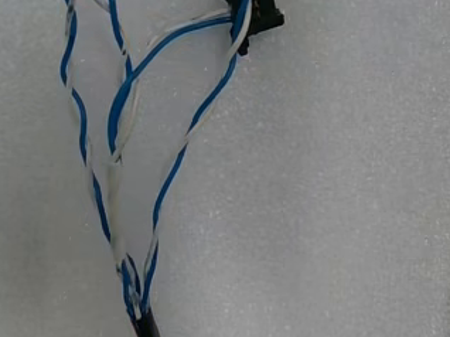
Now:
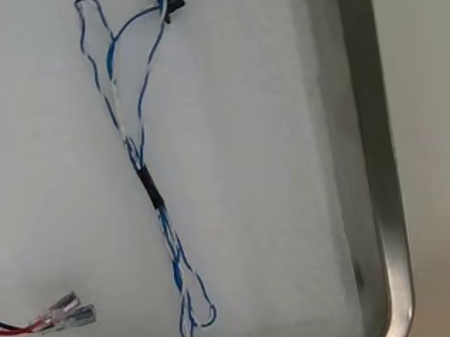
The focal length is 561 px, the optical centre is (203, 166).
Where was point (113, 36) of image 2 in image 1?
[132, 66]
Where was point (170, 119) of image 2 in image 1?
[212, 236]
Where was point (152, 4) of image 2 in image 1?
[218, 12]
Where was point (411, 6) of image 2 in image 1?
out of view
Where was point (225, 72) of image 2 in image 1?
[332, 166]
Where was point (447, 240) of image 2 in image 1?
out of view
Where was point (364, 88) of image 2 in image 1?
out of view
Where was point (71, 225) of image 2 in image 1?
out of view
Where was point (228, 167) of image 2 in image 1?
[299, 331]
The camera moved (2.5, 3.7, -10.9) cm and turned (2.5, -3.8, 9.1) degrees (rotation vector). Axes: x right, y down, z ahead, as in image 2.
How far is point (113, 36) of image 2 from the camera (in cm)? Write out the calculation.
In image 1: (132, 66)
Lens distortion: small
With the camera's turn undone = (132, 66) rotated by (-2.5, 3.8, -9.1) degrees = (157, 101)
Parallax in y = 101 - 36 = 65 px
Pixels from centre = 101 - 166 = -65 px
Depth = (focal length * move down - pixels from centre * move ahead) / parallax = (561 * 3.7 - (-65) * (-10.9)) / 65 = (2075.7 - 708.5) / 65 = 1367.2 / 65 = 21.0 cm
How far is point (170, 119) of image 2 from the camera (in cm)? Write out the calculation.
In image 1: (212, 236)
Lens distortion: small
With the camera's turn undone = (212, 236) rotated by (-2.5, 3.8, -9.1) degrees = (262, 256)
Parallax in y = 256 - 119 = 137 px
Pixels from centre = 256 - 166 = 90 px
Depth = (focal length * move down - pixels from centre * move ahead) / parallax = (561 * 3.7 - 90 * (-10.9)) / 137 = (2075.7 - (-981)) / 137 = 3056.7 / 137 = 22.3 cm
